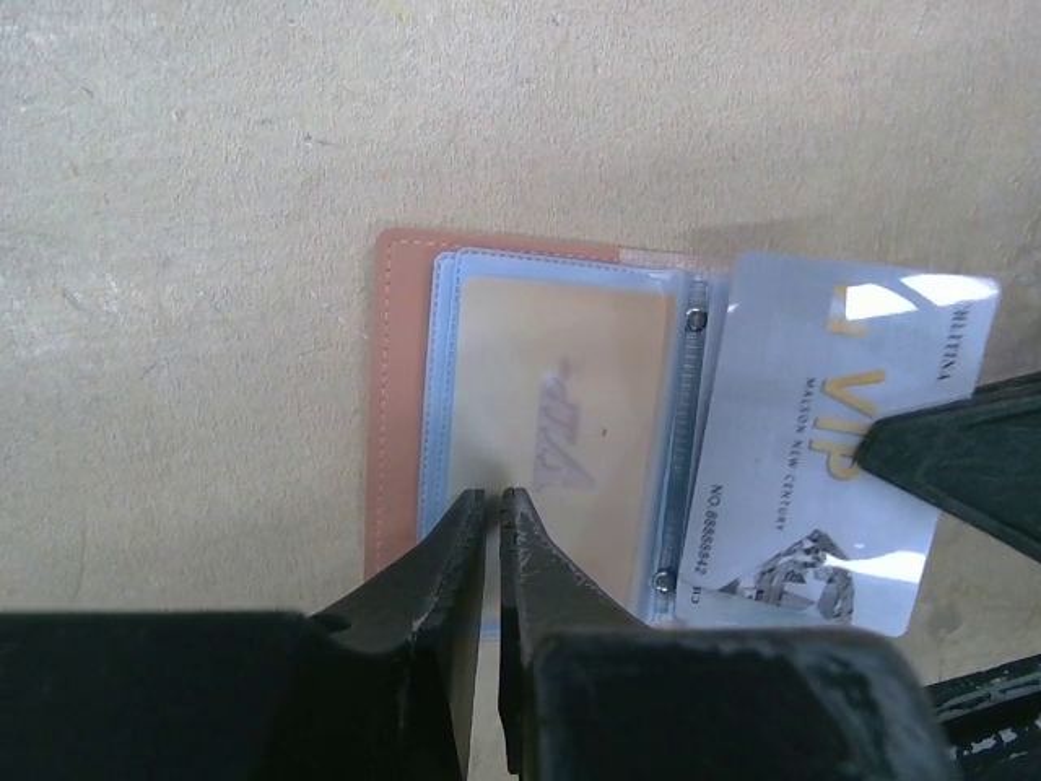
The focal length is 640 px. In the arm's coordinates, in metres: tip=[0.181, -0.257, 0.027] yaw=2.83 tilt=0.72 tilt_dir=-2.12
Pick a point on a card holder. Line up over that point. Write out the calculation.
Card holder: pixel (570, 366)
Where the gripper would land: (484, 486)
Error right in the image ≈ 0.019 m
Error up in the image ≈ 0.031 m
Image right, in the arm's axes = (cos(yaw), sin(yaw)) = (cos(2.83), sin(2.83)) = (-0.952, 0.307)
Image up, in the arm's axes = (-sin(yaw), cos(yaw)) = (-0.307, -0.952)
Move = error right × image right + error up × image up = 0.019 × (-0.952, 0.307) + 0.031 × (-0.307, -0.952) = (-0.028, -0.024) m
New position = tip + move = (0.181, -0.257) + (-0.028, -0.024) = (0.153, -0.281) m
Length of the move = √((-0.028)² + (-0.024)²) = 0.037 m
Lined up already (within 0.02 m)? 0.037 ≥ 0.02, so no
